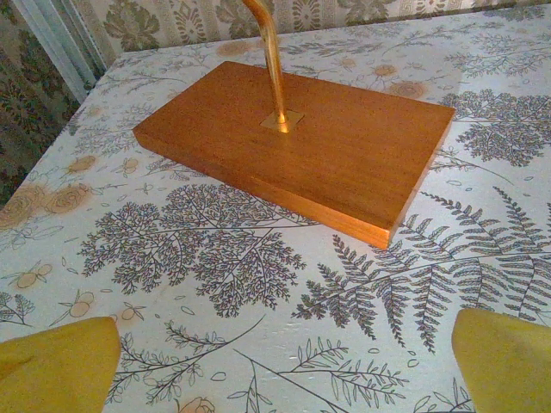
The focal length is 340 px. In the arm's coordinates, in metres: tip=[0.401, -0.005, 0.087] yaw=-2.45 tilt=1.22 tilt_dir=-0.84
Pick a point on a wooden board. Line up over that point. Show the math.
Wooden board: pixel (293, 142)
Where the gripper would land: (304, 397)
Gap right in the picture ≈ 0.003 m
Gap up in the picture ≈ 0.154 m
Picture right, in the arm's axes = (cos(yaw), sin(yaw)) = (cos(-2.45), sin(-2.45)) = (-0.770, -0.638)
Picture up, in the arm's axes = (-sin(yaw), cos(yaw)) = (0.638, -0.770)
Move = gap right × picture right + gap up × picture up = 0.003 × (-0.770, -0.638) + 0.154 × (0.638, -0.770) = (0.096, -0.120) m
Goal = tip + move = (0.401, -0.005) + (0.096, -0.120) = (0.497, -0.125) m
Length of the move = √(0.096² + (-0.120)²) = 0.154 m
Lined up already (within 0.02 m)? 0.154 ≥ 0.02, so no
